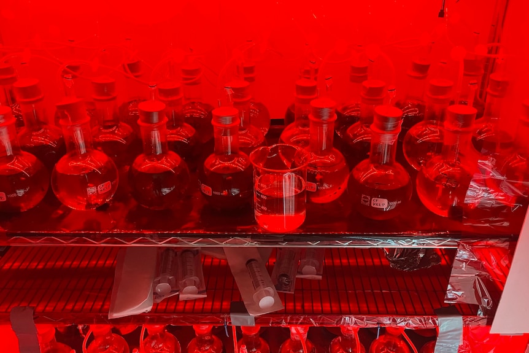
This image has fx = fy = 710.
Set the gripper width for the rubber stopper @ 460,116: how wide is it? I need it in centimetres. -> 6 centimetres
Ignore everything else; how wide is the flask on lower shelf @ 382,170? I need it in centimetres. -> 12 centimetres
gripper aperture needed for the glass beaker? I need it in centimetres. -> 10 centimetres
